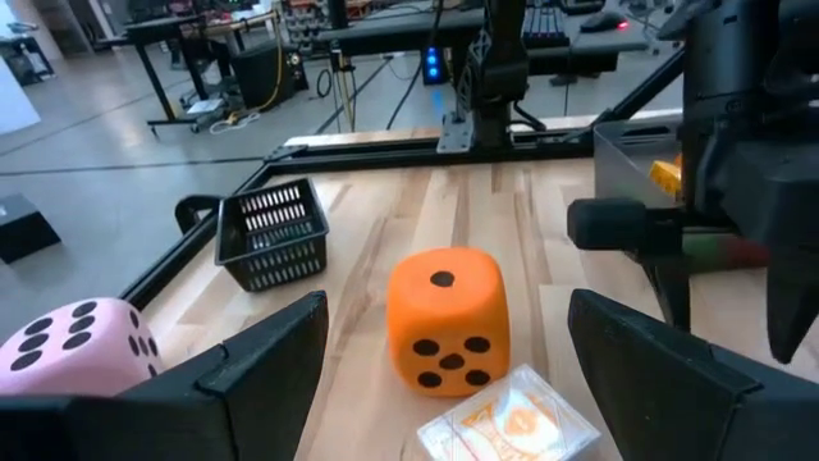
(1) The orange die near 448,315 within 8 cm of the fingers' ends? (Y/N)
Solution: N
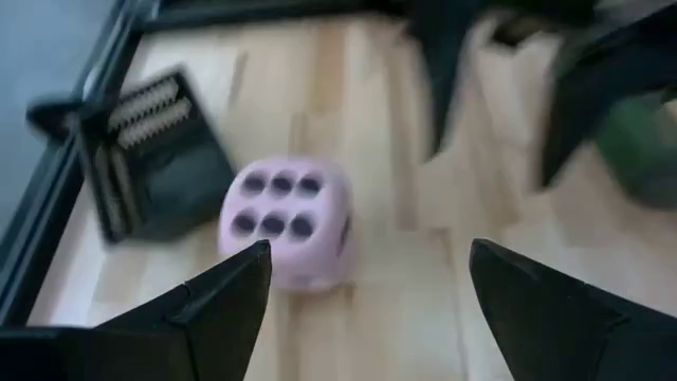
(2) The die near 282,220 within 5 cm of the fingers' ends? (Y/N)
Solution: N
